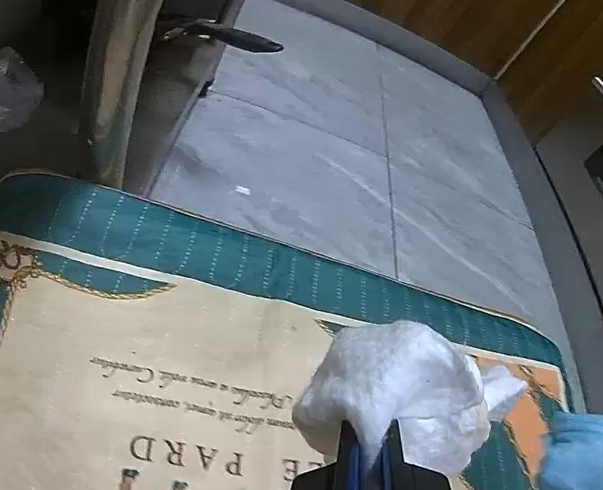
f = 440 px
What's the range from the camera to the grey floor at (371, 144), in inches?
37.5
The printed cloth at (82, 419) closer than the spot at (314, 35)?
Yes.
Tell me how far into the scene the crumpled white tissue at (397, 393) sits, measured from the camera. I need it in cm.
11.3
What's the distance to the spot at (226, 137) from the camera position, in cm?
77.5
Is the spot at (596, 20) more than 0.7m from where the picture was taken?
Yes.
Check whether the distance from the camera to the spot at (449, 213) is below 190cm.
Yes.
